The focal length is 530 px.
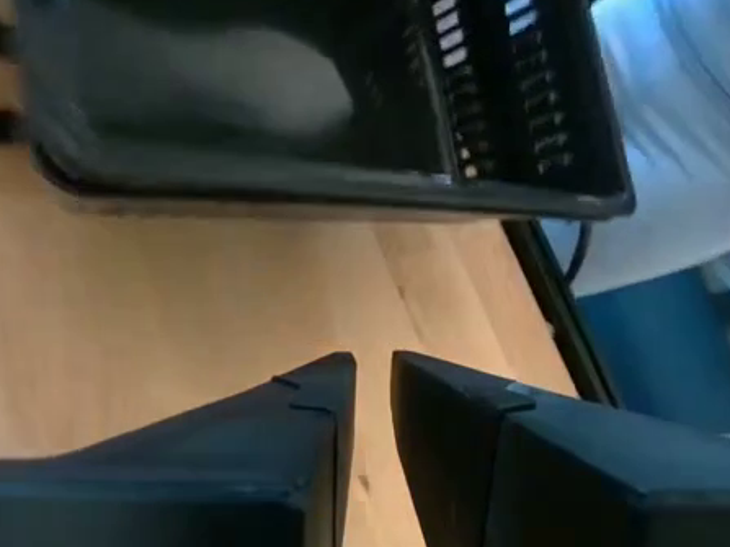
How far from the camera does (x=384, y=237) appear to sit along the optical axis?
24.3 cm

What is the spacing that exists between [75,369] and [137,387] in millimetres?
18

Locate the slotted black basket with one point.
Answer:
(314,92)

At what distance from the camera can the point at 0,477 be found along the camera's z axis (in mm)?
32

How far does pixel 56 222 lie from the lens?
151 millimetres

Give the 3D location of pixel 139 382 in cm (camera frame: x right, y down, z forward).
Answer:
(-6.7, 3.3, 15.2)

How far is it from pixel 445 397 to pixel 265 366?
0.113 metres

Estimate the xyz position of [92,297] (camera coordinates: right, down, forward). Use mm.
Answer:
(-82, 7, 151)

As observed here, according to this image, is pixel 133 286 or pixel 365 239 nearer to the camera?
pixel 133 286

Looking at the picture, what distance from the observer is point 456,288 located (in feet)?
0.859

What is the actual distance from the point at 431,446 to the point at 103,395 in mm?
108

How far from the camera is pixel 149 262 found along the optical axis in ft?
0.546

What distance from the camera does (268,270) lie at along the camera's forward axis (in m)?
0.196

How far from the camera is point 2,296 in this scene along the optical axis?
136mm

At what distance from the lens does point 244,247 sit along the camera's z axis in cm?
19.2

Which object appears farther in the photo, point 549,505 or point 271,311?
point 271,311

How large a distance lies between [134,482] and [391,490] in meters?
0.174

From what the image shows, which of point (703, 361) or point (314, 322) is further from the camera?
point (703, 361)
